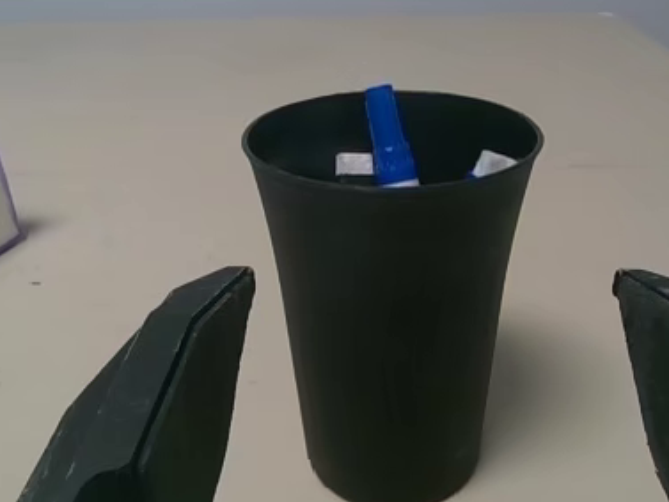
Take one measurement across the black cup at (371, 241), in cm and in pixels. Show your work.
Physical span ≈ 12.8 cm
Opposite edges: (323, 482), (402, 90)
Span in the image = √((402 - 323)² + (482 - 90)²) = 400 px
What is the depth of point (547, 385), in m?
0.268
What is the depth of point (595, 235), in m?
0.382
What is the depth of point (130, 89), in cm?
68.8
